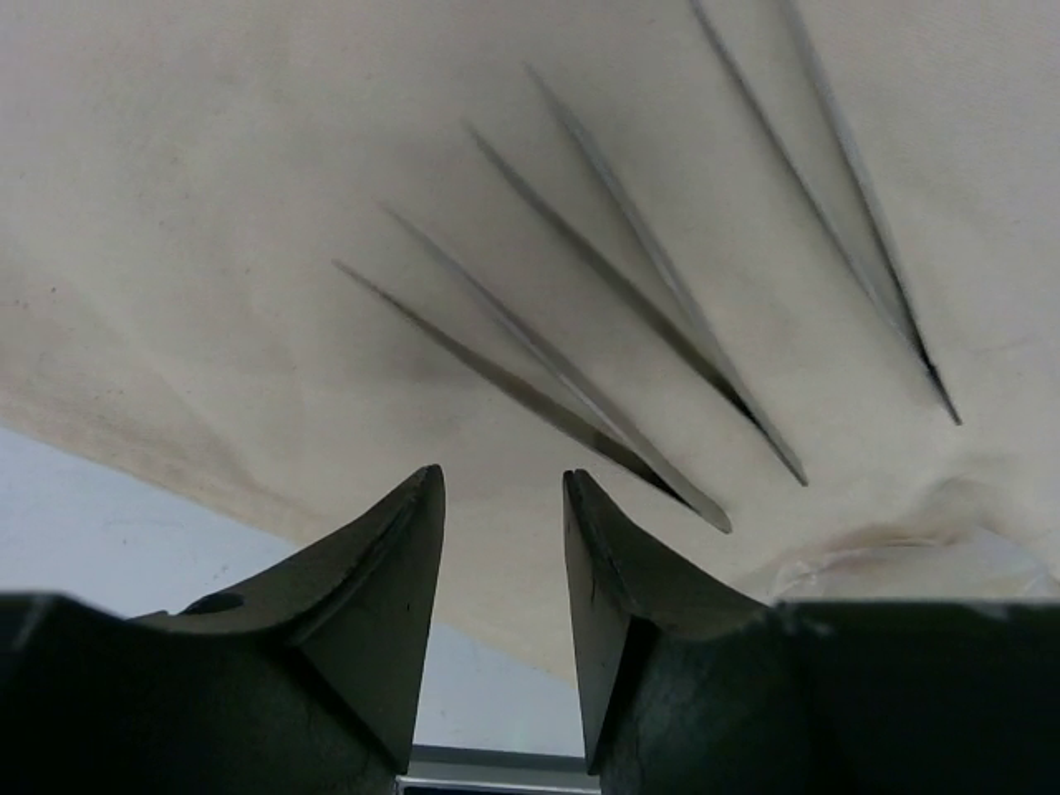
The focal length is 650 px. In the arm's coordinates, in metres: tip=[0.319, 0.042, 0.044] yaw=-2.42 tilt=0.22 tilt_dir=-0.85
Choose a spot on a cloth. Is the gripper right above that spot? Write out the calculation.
Cloth: pixel (201, 149)
Spot straight below the gripper: (509, 407)
Offset right in the image ~ -0.060 m
Offset up in the image ~ 0.067 m
Image right, in the arm's axes = (cos(yaw), sin(yaw)) = (cos(-2.42), sin(-2.42)) = (-0.751, -0.661)
Image up, in the arm's axes = (-sin(yaw), cos(yaw)) = (0.661, -0.751)
Move = offset right * image right + offset up * image up = -0.060 * (-0.751, -0.661) + 0.067 * (0.661, -0.751) = (0.089, -0.011) m
Goal = tip + move = (0.319, 0.042) + (0.089, -0.011) = (0.408, 0.031) m
Distance to move = sqrt(0.089**2 + (-0.011)**2) = 0.090 m
Lined up (within 0.02 m)? 0.090 >= 0.02, so no
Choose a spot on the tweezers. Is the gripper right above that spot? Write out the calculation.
Tweezers: pixel (896, 310)
Spot straight below the gripper: (509, 407)
Offset right in the image ~ 0.092 m
Offset up in the image ~ 0.030 m
Image right, in the arm's axes = (cos(yaw), sin(yaw)) = (cos(-2.42), sin(-2.42)) = (-0.751, -0.661)
Image up, in the arm's axes = (-sin(yaw), cos(yaw)) = (0.661, -0.751)
Move = offset right * image right + offset up * image up = 0.092 * (-0.751, -0.661) + 0.030 * (0.661, -0.751) = (-0.049, -0.083) m
Goal = tip + move = (0.319, 0.042) + (-0.049, -0.083) = (0.270, -0.041) m
Distance to move = sqrt((-0.049)**2 + (-0.083)**2) = 0.096 m
Lined up (within 0.02 m)? 0.096 >= 0.02, so no
